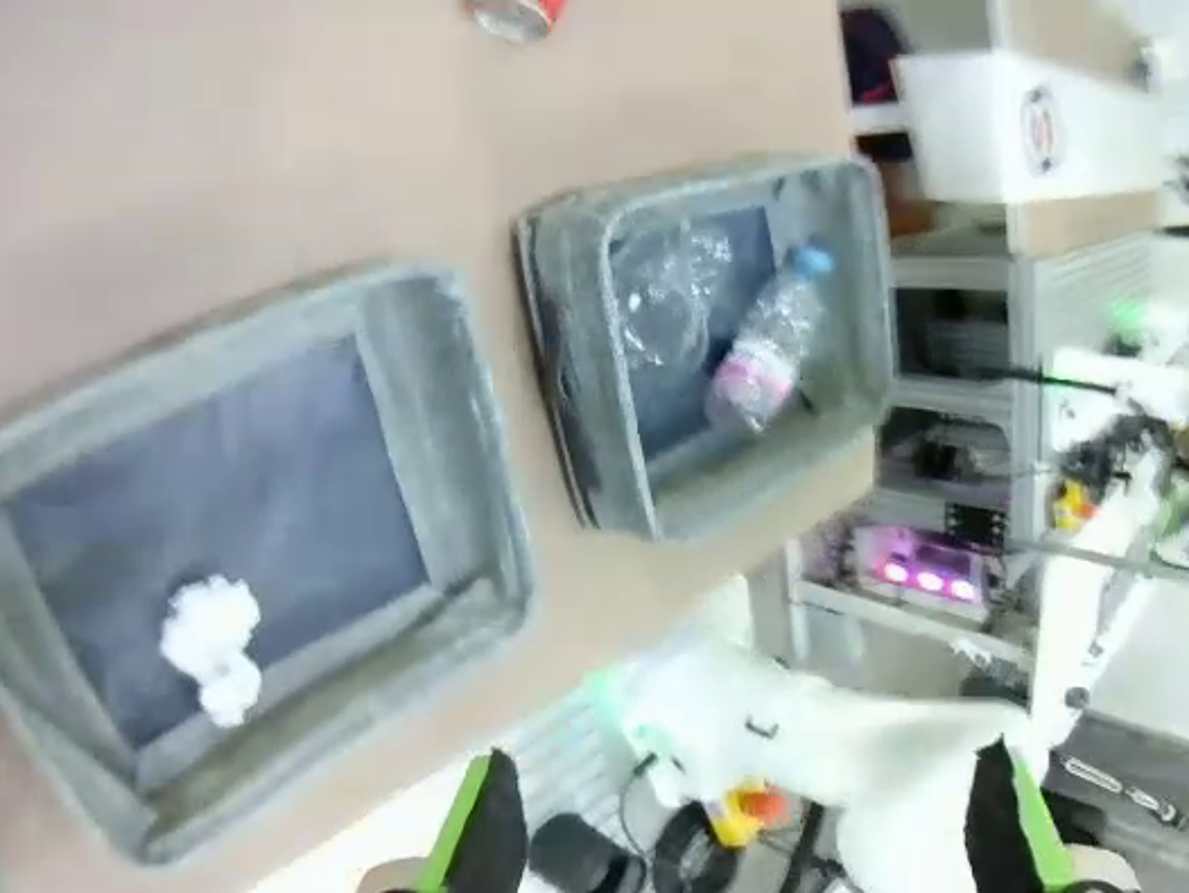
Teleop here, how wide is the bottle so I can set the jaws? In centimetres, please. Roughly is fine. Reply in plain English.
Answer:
About 6cm.
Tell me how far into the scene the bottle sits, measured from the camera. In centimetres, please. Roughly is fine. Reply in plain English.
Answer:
Somewhere near 60cm.
